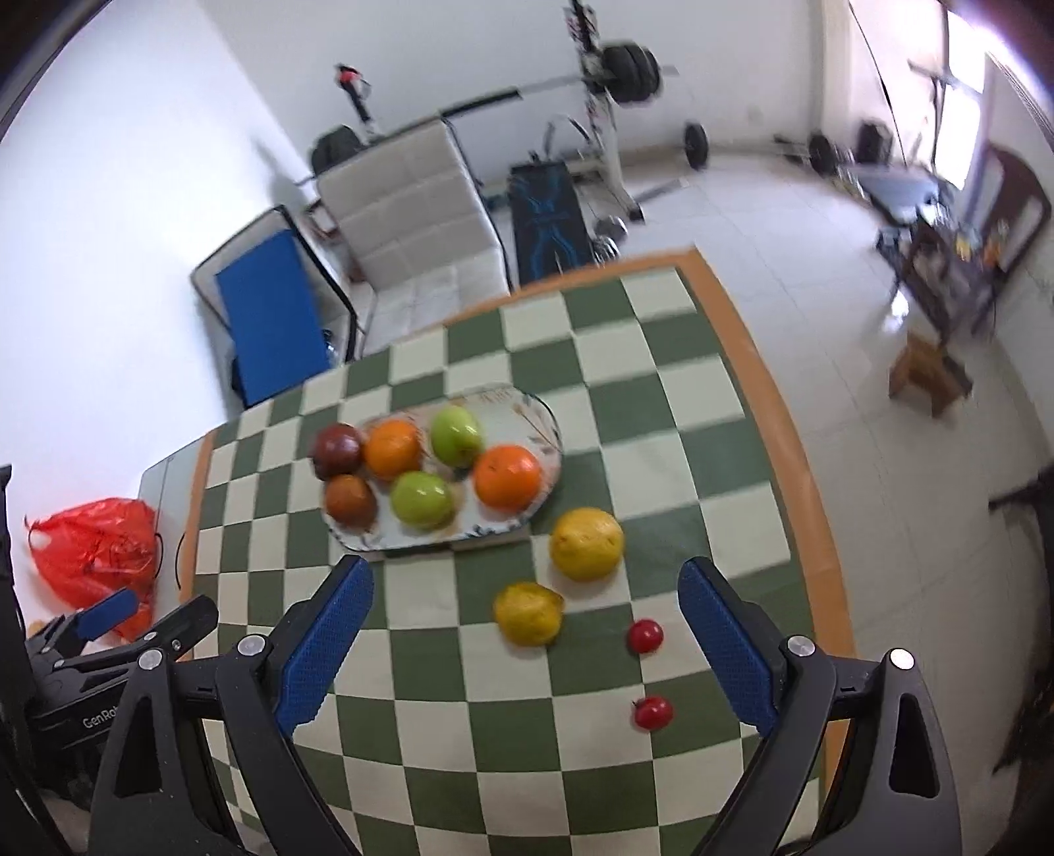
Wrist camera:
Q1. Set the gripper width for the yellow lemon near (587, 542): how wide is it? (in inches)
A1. 2.3 inches

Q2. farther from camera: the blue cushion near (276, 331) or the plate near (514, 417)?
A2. the blue cushion

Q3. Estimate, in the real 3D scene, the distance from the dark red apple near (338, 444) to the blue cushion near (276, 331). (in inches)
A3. 30.8 inches

